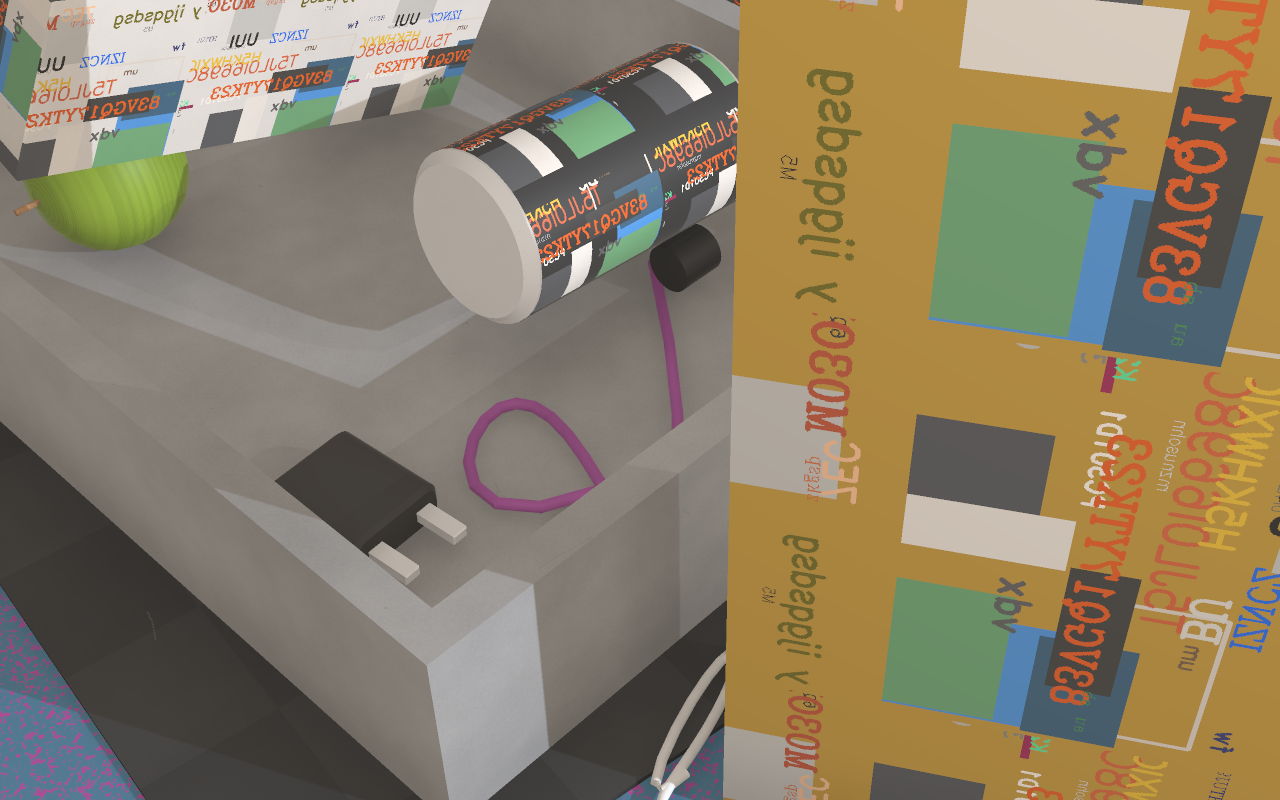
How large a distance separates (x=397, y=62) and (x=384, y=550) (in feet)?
0.779

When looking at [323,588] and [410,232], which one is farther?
[410,232]

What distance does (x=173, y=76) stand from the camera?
2.040 ft

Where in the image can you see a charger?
(369, 501)

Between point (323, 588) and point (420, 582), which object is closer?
point (323, 588)

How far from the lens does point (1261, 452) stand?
36.4 centimetres

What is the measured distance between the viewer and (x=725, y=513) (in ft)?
1.739

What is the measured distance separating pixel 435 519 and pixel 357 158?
227 millimetres

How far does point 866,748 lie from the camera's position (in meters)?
0.467

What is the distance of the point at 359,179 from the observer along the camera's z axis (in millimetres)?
727

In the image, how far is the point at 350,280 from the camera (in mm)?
678

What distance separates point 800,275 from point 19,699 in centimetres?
31.1

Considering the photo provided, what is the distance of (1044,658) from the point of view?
1.392 feet

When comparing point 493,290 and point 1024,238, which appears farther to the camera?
point 493,290

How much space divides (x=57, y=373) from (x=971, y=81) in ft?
1.108

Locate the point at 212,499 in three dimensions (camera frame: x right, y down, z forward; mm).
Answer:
(-124, 29, 502)

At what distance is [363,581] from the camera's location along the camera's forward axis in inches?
18.47

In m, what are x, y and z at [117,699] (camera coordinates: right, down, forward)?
(-0.162, 0.093, 0.535)
